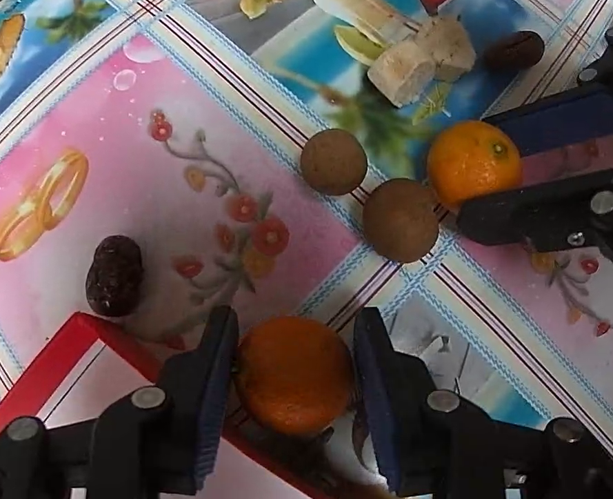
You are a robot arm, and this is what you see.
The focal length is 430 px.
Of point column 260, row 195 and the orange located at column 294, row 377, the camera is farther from point column 260, row 195.
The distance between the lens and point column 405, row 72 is 0.133 m.
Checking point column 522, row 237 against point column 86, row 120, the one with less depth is point column 522, row 237.
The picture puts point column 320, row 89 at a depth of 0.151 m.
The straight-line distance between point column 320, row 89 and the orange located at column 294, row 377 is 0.104 m.
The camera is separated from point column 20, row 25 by 0.157 m.
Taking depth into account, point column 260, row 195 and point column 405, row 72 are 0.065 m apart.
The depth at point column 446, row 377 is 0.132 m.
